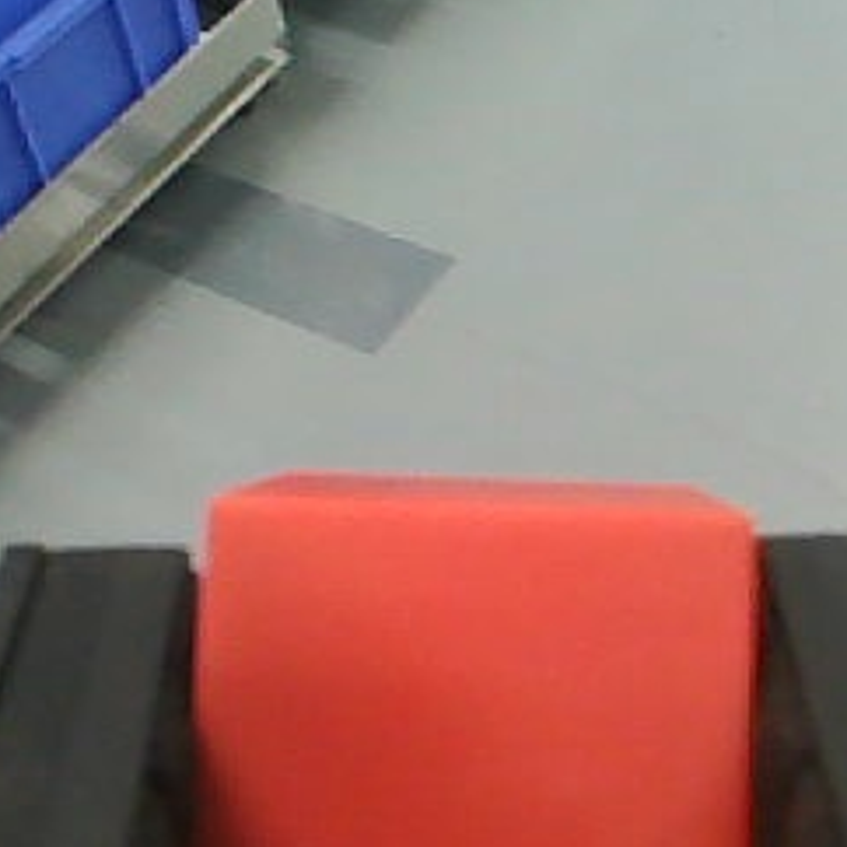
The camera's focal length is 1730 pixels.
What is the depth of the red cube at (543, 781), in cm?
10.6
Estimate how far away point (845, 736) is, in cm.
9.6
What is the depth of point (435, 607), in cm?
10.6
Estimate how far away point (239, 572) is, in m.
0.11
